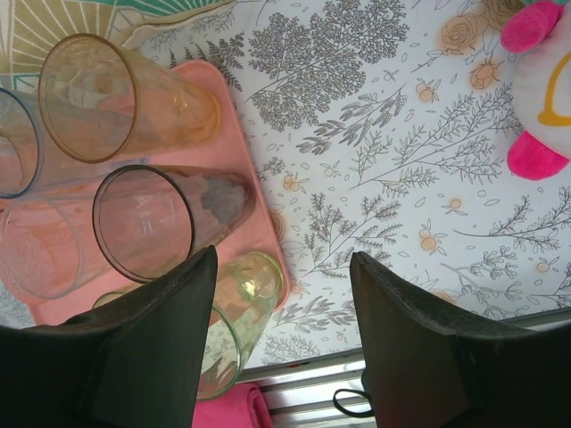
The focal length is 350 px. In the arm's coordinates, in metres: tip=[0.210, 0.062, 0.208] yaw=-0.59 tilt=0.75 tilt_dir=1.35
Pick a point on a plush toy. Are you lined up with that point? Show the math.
Plush toy: at (538, 31)
Going straight down, the gripper lands at: (352, 199)
Error right in the picture ~ 0.122 m
Error up in the picture ~ 0.121 m
Picture right, in the arm's axes = (cos(yaw), sin(yaw)) = (cos(-0.59), sin(-0.59)) = (0.831, -0.556)
Picture up, in the arm's axes = (-sin(yaw), cos(yaw)) = (0.556, 0.831)
Move = error right * picture right + error up * picture up = 0.122 * (0.831, -0.556) + 0.121 * (0.556, 0.831) = (0.169, 0.033) m
Target = tip + move = (0.210, 0.062) + (0.169, 0.033) = (0.379, 0.095) m
Distance to move = sqrt(0.169**2 + 0.033**2) = 0.172 m
Lined up (within 0.02 m)? 0.172 >= 0.02, so no
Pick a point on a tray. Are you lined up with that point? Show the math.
Tray: at (227, 152)
Going straight down, the gripper lands at: (352, 199)
Error right in the picture ~ -0.127 m
Error up in the picture ~ 0.044 m
Picture right, in the arm's axes = (cos(yaw), sin(yaw)) = (cos(-0.59), sin(-0.59)) = (0.831, -0.556)
Picture up, in the arm's axes = (-sin(yaw), cos(yaw)) = (0.556, 0.831)
Move = error right * picture right + error up * picture up = -0.127 * (0.831, -0.556) + 0.044 * (0.556, 0.831) = (-0.081, 0.107) m
Target = tip + move = (0.210, 0.062) + (-0.081, 0.107) = (0.129, 0.169) m
Distance to move = sqrt((-0.081)**2 + 0.107**2) = 0.134 m
Lined up (within 0.02 m)? 0.134 >= 0.02, so no
